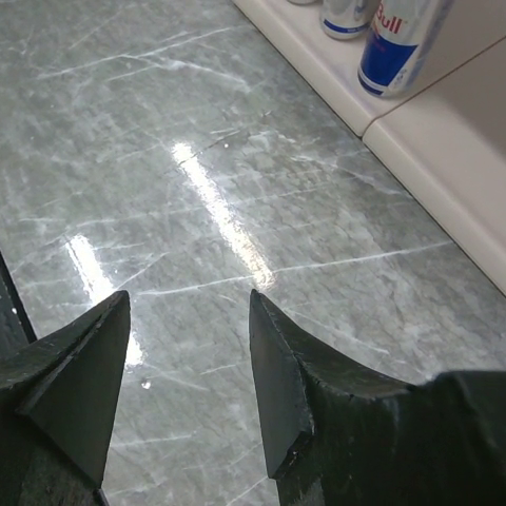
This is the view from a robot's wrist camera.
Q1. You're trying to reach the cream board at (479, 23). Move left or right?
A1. From what I can see, right.

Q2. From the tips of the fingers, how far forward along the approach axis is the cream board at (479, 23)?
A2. 13.8 inches from the fingertips.

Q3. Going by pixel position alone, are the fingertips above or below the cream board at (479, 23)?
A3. The fingertips appear below the cream board at (479, 23) in the photo.

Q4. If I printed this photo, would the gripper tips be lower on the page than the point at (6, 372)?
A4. No.

